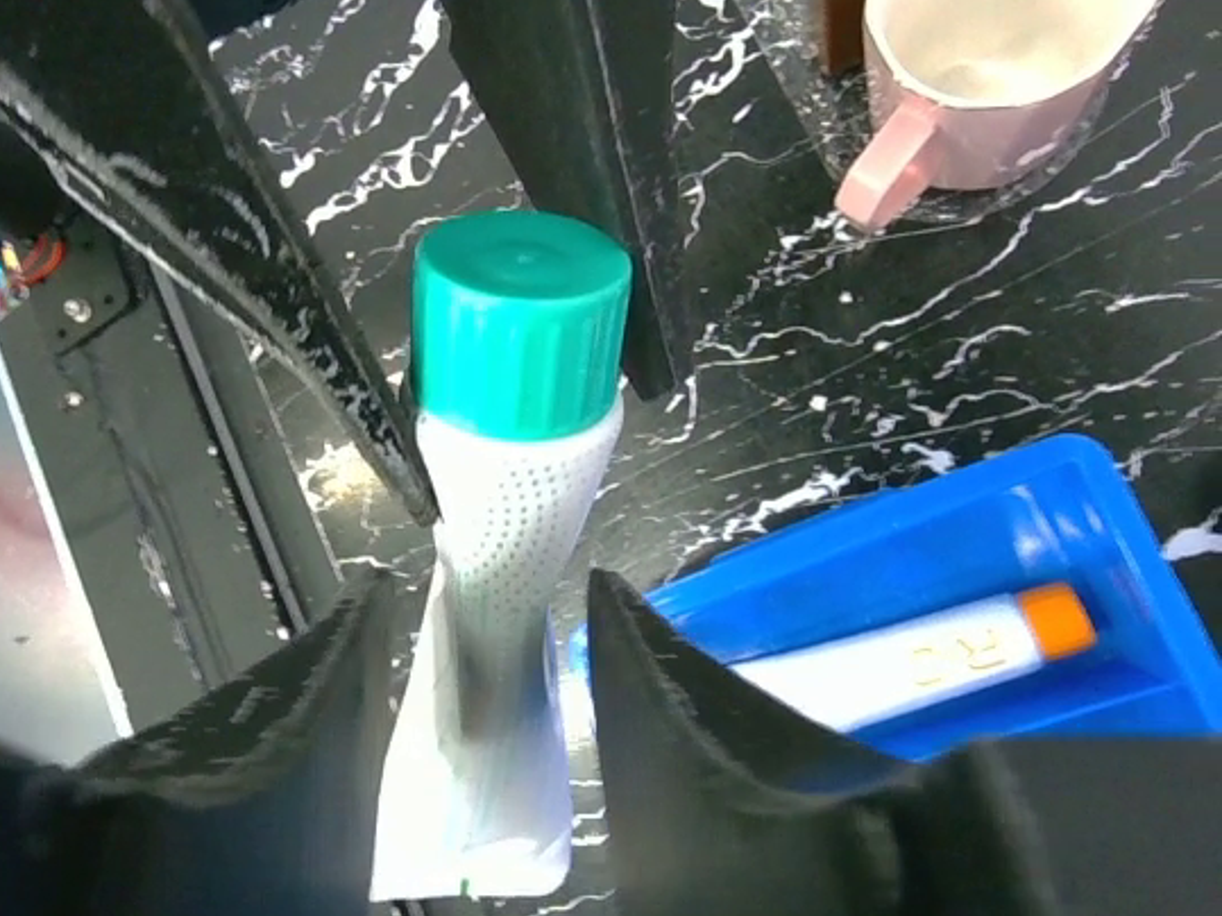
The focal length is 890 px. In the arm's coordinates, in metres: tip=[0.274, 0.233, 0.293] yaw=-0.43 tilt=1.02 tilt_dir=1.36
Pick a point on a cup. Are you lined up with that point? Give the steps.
Cup: pixel (998, 26)
Going straight down, the gripper lands at: (494, 594)
Error right in the image ≈ 0.128 m
Error up in the image ≈ 0.213 m
Image right, in the arm's axes = (cos(yaw), sin(yaw)) = (cos(-0.43), sin(-0.43)) = (0.909, -0.417)
Image up, in the arm's axes = (-sin(yaw), cos(yaw)) = (0.417, 0.909)
Move = error right * image right + error up * image up = 0.128 * (0.909, -0.417) + 0.213 * (0.417, 0.909) = (0.205, 0.140) m
Goal = tip + move = (0.274, 0.233) + (0.205, 0.140) = (0.479, 0.373) m
Distance to move = sqrt(0.205^2 + 0.140^2) = 0.248 m
Lined up (within 0.02 m)? 0.248 >= 0.02, so no
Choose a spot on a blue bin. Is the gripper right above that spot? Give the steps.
Blue bin: pixel (1032, 515)
Going straight down, the gripper lands at: (494, 594)
Error right in the image ≈ 0.134 m
Error up in the image ≈ 0.025 m
Image right, in the arm's axes = (cos(yaw), sin(yaw)) = (cos(-0.43), sin(-0.43)) = (0.909, -0.417)
Image up, in the arm's axes = (-sin(yaw), cos(yaw)) = (0.417, 0.909)
Move = error right * image right + error up * image up = 0.134 * (0.909, -0.417) + 0.025 * (0.417, 0.909) = (0.132, -0.033) m
Goal = tip + move = (0.274, 0.233) + (0.132, -0.033) = (0.406, 0.200) m
Distance to move = sqrt(0.132^2 + (-0.033)^2) = 0.136 m
Lined up (within 0.02 m)? 0.136 >= 0.02, so no
